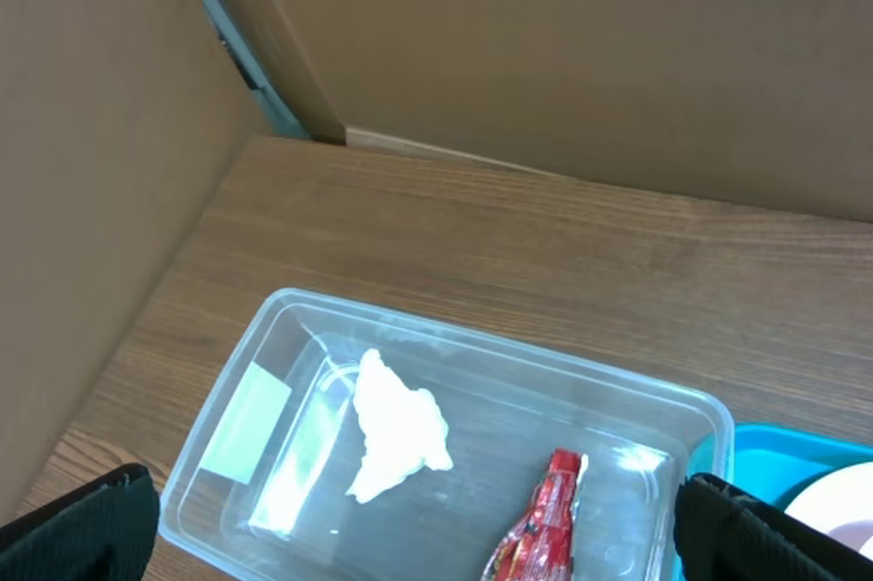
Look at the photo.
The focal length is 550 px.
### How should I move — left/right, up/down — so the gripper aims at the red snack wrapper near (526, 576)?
Right 6.9cm, then down 23.5cm.

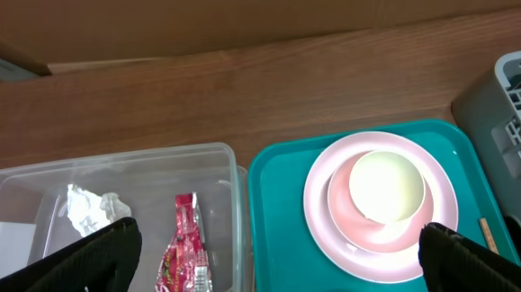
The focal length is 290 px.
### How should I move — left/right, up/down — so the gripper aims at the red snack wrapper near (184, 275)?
Left 12.0cm, then down 24.6cm.

